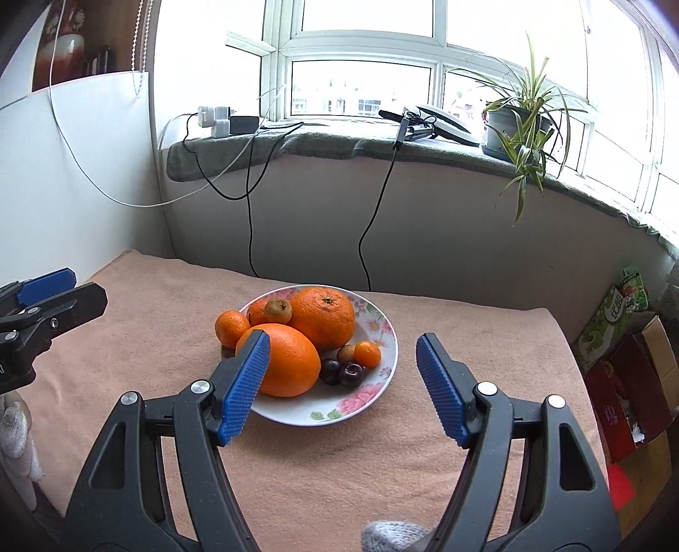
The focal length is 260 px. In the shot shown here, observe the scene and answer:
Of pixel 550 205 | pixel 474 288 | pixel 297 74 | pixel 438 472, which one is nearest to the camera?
pixel 438 472

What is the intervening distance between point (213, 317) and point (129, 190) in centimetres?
38.6

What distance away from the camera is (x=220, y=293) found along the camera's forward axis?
34.7 cm

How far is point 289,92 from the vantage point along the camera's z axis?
39.42 inches

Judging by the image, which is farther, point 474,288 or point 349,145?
point 474,288

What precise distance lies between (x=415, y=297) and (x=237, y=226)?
370 mm

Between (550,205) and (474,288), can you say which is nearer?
(550,205)

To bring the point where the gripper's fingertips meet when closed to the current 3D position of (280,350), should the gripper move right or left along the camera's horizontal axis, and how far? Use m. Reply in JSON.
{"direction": "left", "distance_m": 0.049}

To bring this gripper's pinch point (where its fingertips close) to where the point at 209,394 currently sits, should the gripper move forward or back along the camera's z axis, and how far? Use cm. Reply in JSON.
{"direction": "back", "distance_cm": 6.0}

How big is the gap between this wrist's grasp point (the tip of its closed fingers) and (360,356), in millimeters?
114

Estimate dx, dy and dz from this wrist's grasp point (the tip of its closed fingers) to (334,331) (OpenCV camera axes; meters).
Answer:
(-0.008, 0.024, 0.116)

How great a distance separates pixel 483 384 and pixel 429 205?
0.393 metres

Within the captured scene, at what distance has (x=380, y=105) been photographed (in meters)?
1.018

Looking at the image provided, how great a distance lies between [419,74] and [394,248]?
94.9 cm

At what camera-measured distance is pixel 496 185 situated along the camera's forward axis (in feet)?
1.252

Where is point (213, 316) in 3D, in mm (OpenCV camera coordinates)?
(-166, 64, 309)

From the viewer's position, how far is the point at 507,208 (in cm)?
39.7

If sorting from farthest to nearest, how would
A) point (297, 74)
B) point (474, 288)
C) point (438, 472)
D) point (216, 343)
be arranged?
point (297, 74) → point (474, 288) → point (216, 343) → point (438, 472)

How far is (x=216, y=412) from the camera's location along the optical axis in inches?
2.56

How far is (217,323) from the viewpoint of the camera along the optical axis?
0.745 feet

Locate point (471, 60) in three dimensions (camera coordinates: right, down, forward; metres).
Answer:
(0.560, -0.890, 0.747)

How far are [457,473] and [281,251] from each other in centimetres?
46.6

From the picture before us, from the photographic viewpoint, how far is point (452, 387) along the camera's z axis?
7.5 centimetres

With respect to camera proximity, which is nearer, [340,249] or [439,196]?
[439,196]

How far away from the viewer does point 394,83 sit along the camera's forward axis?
0.938 metres

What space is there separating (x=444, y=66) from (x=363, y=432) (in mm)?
1253

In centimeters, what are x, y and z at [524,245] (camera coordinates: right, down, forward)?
(36.4, -4.5, 42.5)
